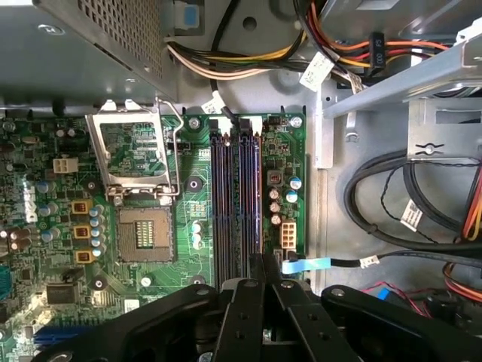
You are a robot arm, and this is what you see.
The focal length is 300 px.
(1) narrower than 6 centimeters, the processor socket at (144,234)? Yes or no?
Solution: Yes.
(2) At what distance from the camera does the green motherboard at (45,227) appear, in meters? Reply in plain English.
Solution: The green motherboard at (45,227) is at a depth of 0.220 meters.
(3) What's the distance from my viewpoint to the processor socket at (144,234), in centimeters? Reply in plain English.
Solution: In camera coordinates, the processor socket at (144,234) has a depth of 22.0 centimeters.
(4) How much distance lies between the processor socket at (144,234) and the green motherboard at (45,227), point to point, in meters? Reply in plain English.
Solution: Between the processor socket at (144,234) and the green motherboard at (45,227), the distance is 0.074 meters.
